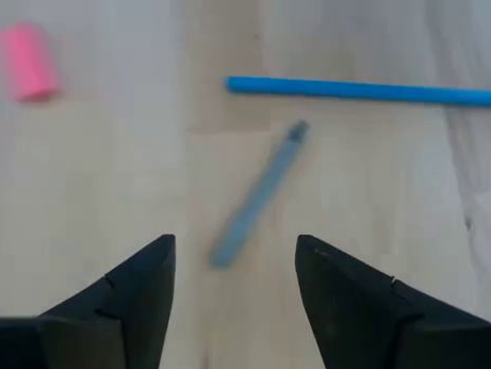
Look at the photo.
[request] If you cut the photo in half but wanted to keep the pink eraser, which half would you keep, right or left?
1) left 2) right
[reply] 1)
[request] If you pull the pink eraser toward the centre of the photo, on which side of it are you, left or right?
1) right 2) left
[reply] 1)
